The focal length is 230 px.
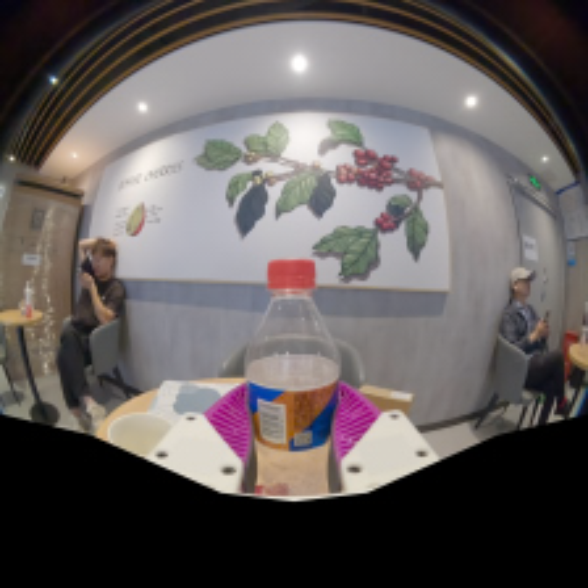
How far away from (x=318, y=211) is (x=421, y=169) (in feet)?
2.48

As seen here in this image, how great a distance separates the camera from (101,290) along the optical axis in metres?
1.37

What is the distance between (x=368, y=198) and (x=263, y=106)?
40.62 inches

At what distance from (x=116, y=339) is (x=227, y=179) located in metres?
1.46

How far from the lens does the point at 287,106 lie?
3.966ft

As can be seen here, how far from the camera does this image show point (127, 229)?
1425mm

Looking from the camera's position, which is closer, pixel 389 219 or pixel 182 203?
pixel 389 219

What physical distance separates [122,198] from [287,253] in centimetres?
157.9

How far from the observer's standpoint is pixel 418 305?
4.056ft

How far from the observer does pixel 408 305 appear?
124.3cm

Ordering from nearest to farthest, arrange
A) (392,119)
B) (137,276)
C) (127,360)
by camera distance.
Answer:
(392,119) < (137,276) < (127,360)

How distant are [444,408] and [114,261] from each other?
112.02 inches

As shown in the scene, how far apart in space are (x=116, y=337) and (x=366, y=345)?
1.82 m

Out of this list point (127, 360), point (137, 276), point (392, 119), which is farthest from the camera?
point (127, 360)

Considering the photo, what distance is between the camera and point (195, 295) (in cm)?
138.5

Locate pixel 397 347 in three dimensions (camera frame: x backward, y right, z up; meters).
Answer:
(-1.268, 0.628, -0.332)

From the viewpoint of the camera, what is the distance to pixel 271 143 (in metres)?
1.24

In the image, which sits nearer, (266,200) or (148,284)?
(266,200)

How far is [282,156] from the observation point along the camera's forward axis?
1.24m

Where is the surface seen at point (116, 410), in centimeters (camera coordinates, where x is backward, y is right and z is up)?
(-27.1, -32.0, -21.3)

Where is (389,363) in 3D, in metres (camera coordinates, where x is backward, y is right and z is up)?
(-1.282, 0.588, -0.433)

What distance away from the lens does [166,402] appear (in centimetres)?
36.4

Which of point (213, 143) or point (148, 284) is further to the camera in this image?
point (148, 284)
